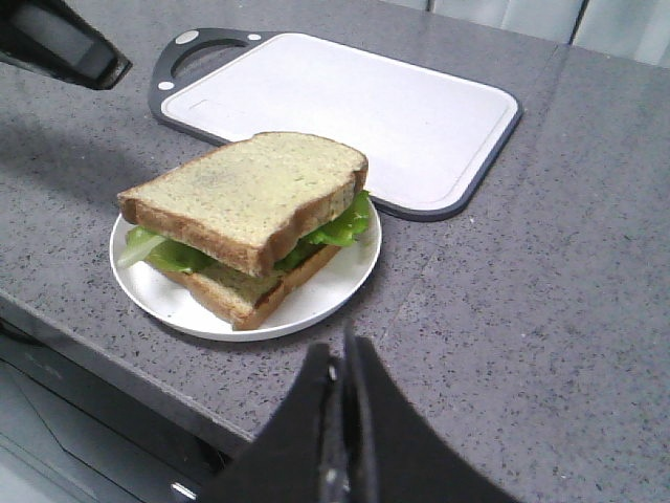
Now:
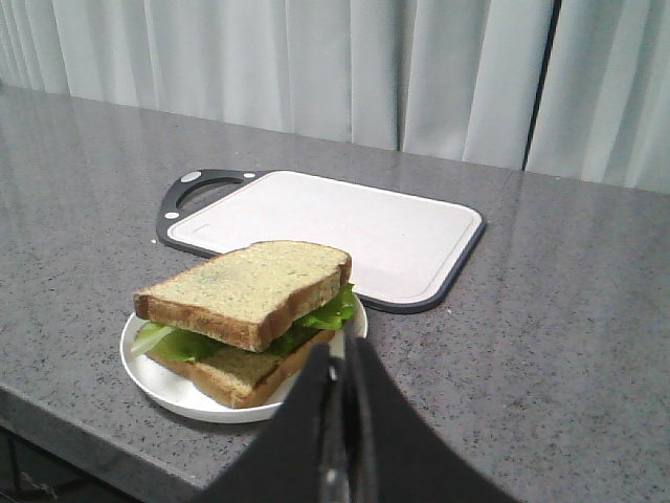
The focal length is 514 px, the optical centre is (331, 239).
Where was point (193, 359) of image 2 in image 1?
[189, 270]
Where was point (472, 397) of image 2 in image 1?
[489, 323]
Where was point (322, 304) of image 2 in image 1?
[333, 218]
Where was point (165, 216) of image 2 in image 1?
[159, 86]
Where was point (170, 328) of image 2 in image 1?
[161, 237]
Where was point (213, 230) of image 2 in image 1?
[212, 107]
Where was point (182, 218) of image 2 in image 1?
[178, 90]
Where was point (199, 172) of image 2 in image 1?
[196, 31]
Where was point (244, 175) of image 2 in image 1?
[248, 37]
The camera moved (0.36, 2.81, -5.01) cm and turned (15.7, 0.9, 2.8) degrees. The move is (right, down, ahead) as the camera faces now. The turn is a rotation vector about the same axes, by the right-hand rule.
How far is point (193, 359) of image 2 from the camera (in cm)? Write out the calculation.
Same point in image 1: (189, 270)
Lens distortion: small
With the camera's turn undone = (189, 270) rotated by (-15.7, -0.9, -2.8) degrees = (177, 426)
Disparity in y = 426 - 359 = 67 px
Pixels from centre = 426 - 239 = 187 px
Depth = (focal length * move down - pixels from centre * move ahead) / disparity = (514 * 2.81 - 187 * (-5.01)) / 67 = (1444.34 - (-936.87)) / 67 = 2381.21 / 67 = 35.5 cm
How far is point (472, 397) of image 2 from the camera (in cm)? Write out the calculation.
Same point in image 1: (489, 323)
Lens distortion: small
With the camera's turn undone = (489, 323) rotated by (-15.7, -0.9, -2.8) degrees = (501, 469)
Disparity in y = 469 - 397 = 72 px
Pixels from centre = 469 - 239 = 230 px
Depth = (focal length * move down - pixels from centre * move ahead) / disparity = (514 * 2.81 - 230 * (-5.01)) / 72 = (1444.34 - (-1152.3)) / 72 = 2596.64 / 72 = 36.1 cm
